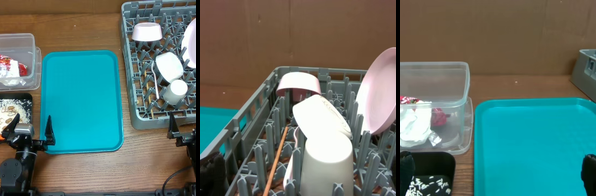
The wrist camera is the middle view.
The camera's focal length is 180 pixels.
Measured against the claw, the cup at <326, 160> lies right.
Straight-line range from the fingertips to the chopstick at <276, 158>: 0.23 meters.
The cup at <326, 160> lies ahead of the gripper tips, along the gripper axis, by 0.08 meters.
